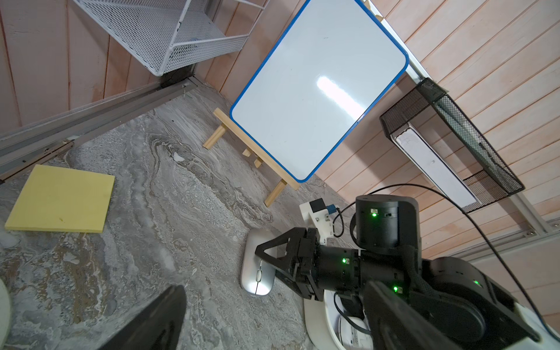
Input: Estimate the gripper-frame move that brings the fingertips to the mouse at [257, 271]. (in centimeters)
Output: Using the gripper's own axes, the move from the fingertips to the mouse at [257, 271] is 2.7 cm left, 17.3 cm down and 15.2 cm forward.
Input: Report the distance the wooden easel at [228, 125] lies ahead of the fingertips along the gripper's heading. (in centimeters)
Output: It's 32.3 cm.
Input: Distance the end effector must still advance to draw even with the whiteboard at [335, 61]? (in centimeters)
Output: Close to 34.6 cm.
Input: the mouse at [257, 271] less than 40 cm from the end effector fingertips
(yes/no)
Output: yes
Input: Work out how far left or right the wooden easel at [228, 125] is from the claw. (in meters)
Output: 0.091 m left or so.
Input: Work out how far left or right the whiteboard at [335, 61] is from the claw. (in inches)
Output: 4.3 in right to line up with the whiteboard at [335, 61].
